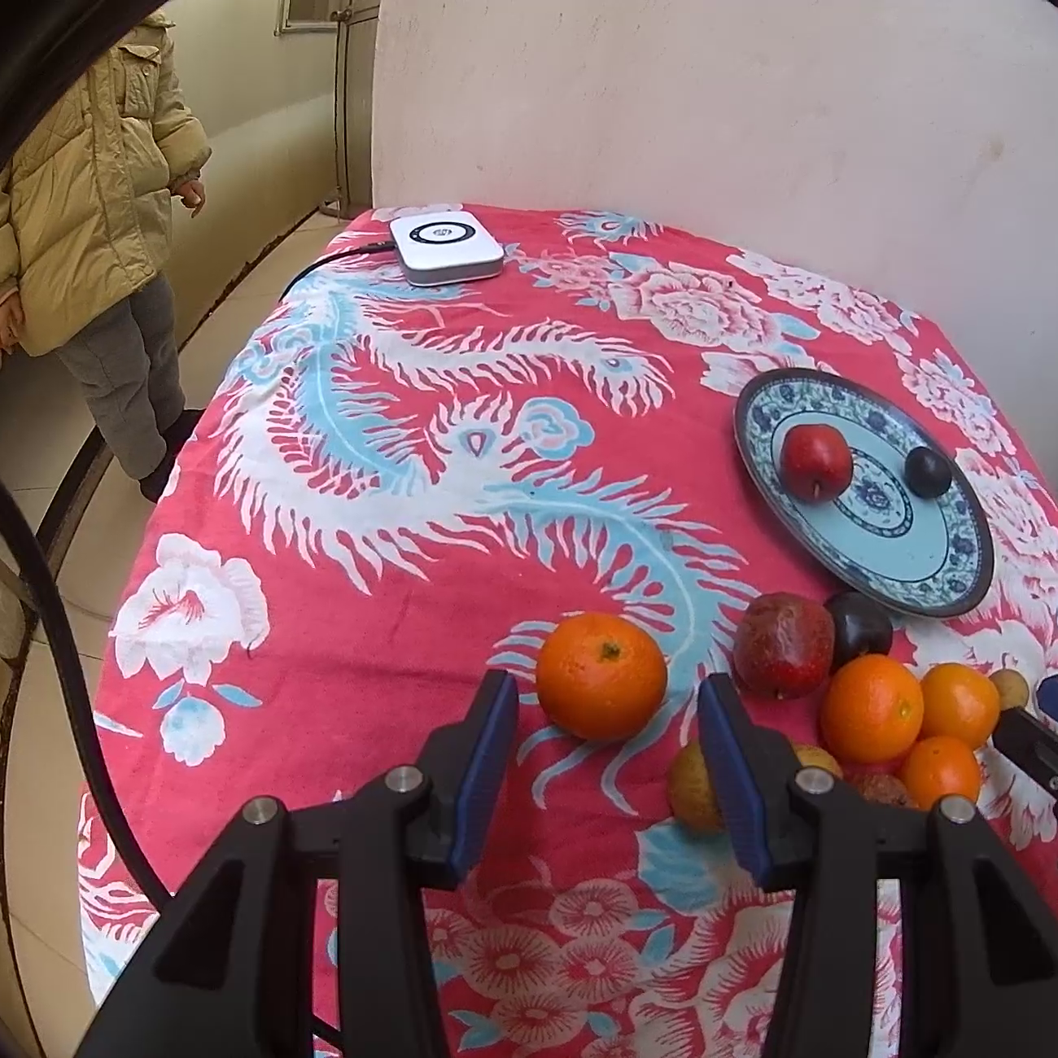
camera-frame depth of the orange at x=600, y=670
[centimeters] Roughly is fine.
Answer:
11 cm
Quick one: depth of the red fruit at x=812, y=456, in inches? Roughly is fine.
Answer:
7 in
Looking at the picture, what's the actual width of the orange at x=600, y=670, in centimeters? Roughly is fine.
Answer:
3 cm
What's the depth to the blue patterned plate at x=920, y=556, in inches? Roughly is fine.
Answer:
8 in
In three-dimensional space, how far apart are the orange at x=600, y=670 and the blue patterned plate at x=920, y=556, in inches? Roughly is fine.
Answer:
7 in
